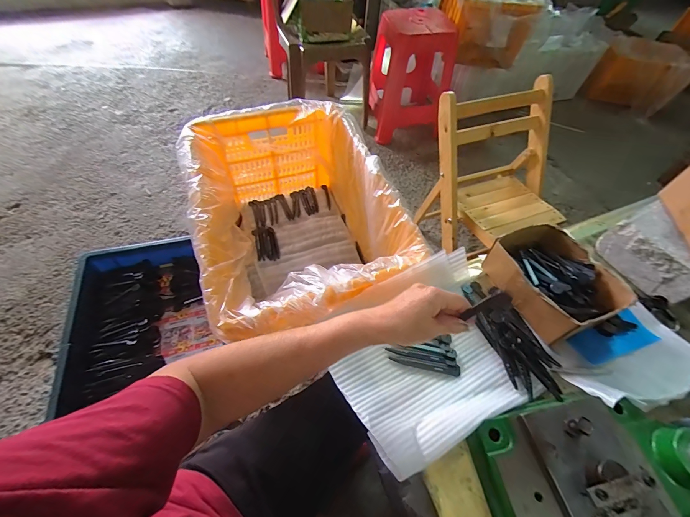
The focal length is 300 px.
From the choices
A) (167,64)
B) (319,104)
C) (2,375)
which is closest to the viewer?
(319,104)

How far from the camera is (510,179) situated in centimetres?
106.6

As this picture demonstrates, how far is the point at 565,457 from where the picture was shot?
32.3cm

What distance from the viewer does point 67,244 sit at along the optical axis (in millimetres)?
1103

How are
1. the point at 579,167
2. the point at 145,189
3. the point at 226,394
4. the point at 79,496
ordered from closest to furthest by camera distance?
the point at 79,496
the point at 226,394
the point at 145,189
the point at 579,167

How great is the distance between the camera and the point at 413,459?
1.056 feet

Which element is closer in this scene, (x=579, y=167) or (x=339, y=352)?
(x=339, y=352)

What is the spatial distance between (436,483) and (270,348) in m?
0.24

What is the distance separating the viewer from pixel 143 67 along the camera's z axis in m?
1.89

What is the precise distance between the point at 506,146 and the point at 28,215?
7.175 ft

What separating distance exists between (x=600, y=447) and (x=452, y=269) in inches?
10.65

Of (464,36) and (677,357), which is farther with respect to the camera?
(464,36)

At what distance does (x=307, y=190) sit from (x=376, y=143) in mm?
839

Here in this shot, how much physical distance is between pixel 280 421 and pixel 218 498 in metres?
0.11

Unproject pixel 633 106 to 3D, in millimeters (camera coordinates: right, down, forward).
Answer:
(1772, -935, 1854)

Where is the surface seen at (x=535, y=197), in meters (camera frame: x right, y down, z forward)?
(0.632, -0.204, 1.000)

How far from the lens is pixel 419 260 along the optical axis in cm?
47.5

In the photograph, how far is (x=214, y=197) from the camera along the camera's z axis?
1.793ft

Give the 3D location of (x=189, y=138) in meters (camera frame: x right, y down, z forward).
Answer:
(-0.315, -0.244, 0.610)

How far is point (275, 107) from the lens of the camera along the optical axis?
2.279 ft

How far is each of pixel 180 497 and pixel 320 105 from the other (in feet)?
2.40

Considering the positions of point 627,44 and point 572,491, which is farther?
point 627,44

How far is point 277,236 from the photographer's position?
779mm
